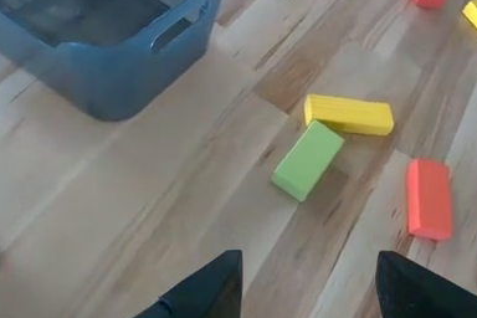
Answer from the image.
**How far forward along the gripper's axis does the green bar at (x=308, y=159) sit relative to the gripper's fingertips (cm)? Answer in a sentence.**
The forward offset of the green bar at (x=308, y=159) from the gripper's fingertips along the gripper's axis is 19.2 cm.

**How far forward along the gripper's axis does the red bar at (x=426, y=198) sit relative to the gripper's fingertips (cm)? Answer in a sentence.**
The forward offset of the red bar at (x=426, y=198) from the gripper's fingertips along the gripper's axis is 19.3 cm.

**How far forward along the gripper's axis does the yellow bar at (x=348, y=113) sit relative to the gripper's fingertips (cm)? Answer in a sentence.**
The forward offset of the yellow bar at (x=348, y=113) from the gripper's fingertips along the gripper's axis is 23.0 cm.

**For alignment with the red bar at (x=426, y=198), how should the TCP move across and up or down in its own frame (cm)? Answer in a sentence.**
The alignment correction needed for the red bar at (x=426, y=198) in the gripper frame is 10.1 cm right and 4.7 cm down.

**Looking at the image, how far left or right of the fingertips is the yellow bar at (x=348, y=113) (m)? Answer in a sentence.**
Seen from the wrist camera, the yellow bar at (x=348, y=113) is offset from the fingertips by 0.044 m right.

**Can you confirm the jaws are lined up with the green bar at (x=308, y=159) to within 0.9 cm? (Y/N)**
N.

